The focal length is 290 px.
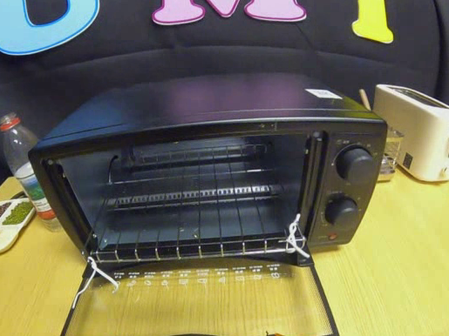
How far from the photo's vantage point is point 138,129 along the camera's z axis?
0.231m

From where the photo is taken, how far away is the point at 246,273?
30.0 centimetres

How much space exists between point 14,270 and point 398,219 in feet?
1.929

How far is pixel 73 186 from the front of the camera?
0.271 metres

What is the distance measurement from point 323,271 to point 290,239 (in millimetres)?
69

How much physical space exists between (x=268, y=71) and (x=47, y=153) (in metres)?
0.579

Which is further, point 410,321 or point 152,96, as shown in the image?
point 152,96

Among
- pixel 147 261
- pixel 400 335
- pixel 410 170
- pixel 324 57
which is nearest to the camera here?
pixel 400 335

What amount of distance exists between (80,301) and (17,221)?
0.858 ft

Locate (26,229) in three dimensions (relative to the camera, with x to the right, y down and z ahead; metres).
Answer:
(-0.339, 0.104, 0.396)

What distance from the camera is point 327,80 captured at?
70.3cm

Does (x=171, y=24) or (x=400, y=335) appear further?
(x=171, y=24)

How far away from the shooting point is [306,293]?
27.3 centimetres

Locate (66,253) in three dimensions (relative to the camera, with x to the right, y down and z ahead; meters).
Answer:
(-0.223, 0.130, 0.341)

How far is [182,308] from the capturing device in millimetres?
257

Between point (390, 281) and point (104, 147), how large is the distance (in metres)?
0.354

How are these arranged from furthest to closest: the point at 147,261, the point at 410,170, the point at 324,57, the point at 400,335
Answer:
the point at 324,57 → the point at 410,170 → the point at 147,261 → the point at 400,335

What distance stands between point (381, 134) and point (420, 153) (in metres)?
0.329

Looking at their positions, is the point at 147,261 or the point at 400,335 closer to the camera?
the point at 400,335

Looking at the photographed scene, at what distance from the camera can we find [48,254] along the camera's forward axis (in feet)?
1.112

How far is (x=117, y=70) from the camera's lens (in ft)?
2.018

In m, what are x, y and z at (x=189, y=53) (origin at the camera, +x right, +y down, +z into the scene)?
(-0.074, -0.316, 0.627)

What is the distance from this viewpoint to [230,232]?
31.7cm
